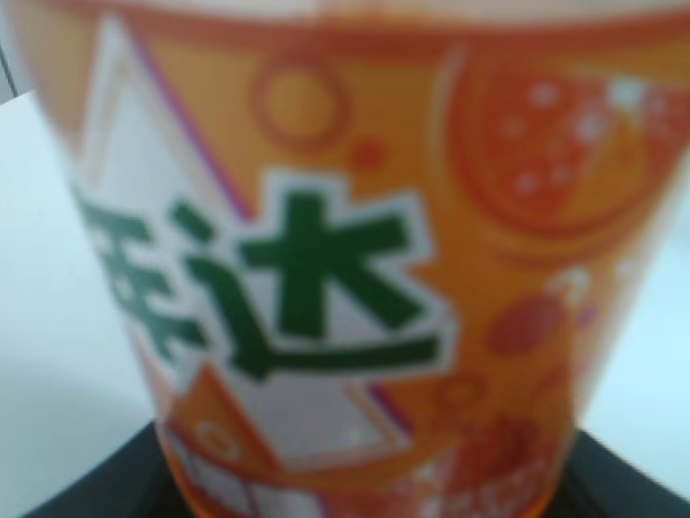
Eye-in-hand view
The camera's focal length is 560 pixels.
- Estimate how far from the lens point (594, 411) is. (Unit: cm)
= 19.4
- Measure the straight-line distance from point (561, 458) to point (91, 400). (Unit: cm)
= 16.1
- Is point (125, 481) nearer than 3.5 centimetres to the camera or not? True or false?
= false
